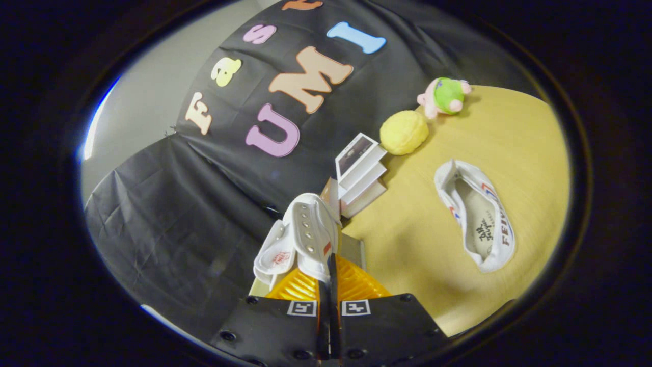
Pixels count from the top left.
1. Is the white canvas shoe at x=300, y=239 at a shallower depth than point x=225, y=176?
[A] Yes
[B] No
A
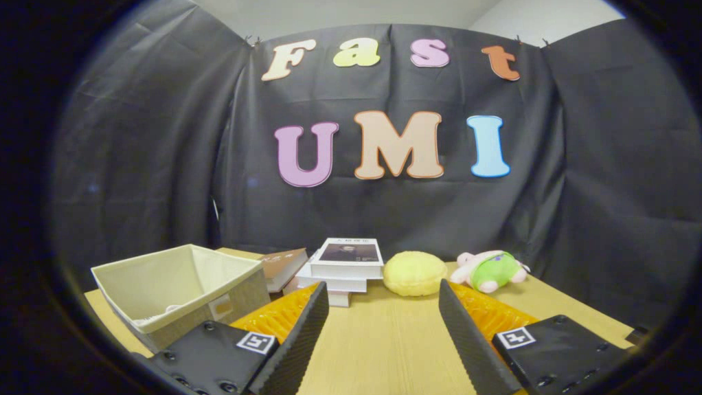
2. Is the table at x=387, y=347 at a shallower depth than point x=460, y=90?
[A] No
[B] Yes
B
